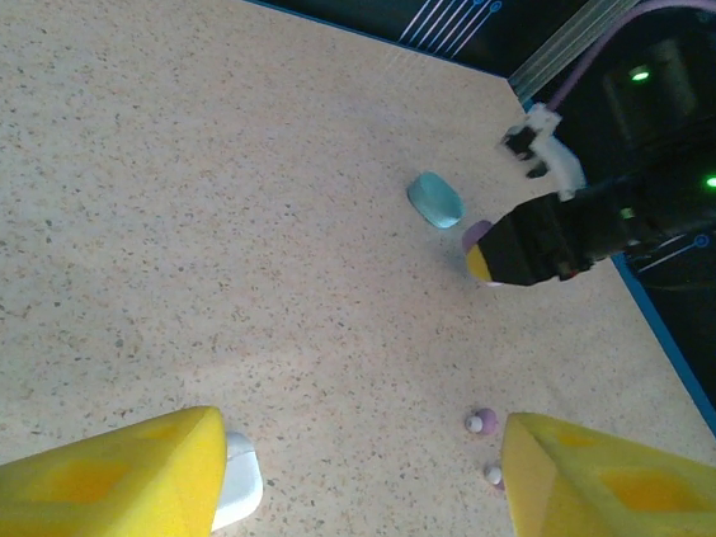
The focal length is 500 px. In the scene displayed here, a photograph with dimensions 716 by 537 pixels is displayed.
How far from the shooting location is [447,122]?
61.5 cm

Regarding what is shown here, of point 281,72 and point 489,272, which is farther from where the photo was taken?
point 281,72

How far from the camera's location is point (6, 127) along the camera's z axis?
300 millimetres

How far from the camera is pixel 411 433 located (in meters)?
0.36

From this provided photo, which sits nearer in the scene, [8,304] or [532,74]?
[8,304]

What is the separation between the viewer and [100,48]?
0.37 m

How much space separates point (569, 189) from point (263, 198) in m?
0.24

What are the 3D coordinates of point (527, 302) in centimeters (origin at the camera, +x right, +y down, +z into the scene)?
(17.9, 3.6, 52.2)

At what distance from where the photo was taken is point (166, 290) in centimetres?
30.9

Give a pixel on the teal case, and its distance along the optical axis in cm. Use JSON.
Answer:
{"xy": [436, 201], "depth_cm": 48.0}

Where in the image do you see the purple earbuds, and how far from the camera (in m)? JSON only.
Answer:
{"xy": [480, 423], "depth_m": 0.388}

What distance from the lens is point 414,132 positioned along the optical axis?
0.56m

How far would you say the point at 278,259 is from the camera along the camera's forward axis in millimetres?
368

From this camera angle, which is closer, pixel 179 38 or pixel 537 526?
pixel 537 526

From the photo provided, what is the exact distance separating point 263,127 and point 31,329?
24.6 centimetres

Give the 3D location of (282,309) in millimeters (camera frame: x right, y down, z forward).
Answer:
(-53, 29, 350)

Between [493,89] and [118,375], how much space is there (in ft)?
2.19

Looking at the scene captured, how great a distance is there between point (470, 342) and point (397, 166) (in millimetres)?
193

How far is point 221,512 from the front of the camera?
24.9 centimetres
